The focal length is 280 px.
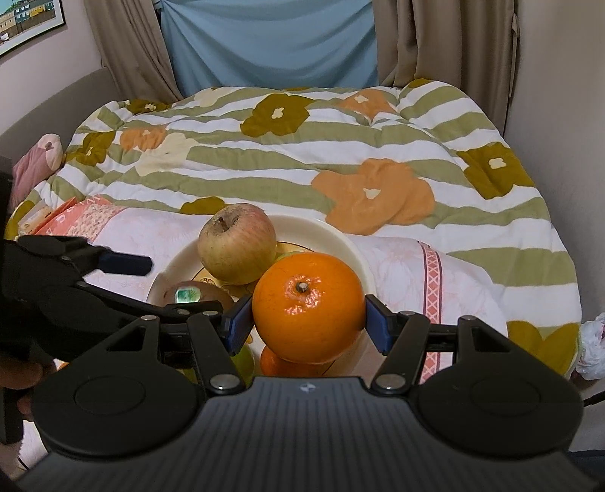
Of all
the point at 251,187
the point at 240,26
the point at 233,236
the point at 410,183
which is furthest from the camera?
the point at 240,26

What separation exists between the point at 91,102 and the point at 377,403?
5.737 ft

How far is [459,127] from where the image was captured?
2.454 feet

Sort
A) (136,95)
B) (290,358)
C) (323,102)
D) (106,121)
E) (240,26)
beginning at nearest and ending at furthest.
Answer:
1. (290,358)
2. (323,102)
3. (106,121)
4. (240,26)
5. (136,95)

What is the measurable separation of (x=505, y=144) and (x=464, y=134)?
0.454 feet

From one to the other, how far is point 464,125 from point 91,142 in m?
1.456

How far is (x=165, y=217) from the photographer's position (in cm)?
36.5

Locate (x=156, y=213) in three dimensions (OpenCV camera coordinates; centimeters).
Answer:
(-22.3, -3.0, 37.6)

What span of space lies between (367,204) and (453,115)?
1.652 ft

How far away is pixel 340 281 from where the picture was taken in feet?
0.397

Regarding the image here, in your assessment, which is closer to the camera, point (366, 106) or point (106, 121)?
point (366, 106)

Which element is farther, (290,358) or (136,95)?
(136,95)

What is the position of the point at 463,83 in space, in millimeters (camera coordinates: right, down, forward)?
(677, -649, 957)

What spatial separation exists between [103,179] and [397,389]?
1160 millimetres

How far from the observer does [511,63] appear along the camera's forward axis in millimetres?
771

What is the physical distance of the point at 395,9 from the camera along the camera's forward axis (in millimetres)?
773

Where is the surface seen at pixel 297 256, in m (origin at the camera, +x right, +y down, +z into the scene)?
(-0.005, 0.010, 0.132)

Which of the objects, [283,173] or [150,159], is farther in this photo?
[150,159]

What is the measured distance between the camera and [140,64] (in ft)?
3.821

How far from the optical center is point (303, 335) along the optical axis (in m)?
0.111

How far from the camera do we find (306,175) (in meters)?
0.668

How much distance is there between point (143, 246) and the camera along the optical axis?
0.321m

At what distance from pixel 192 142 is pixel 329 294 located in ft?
3.016
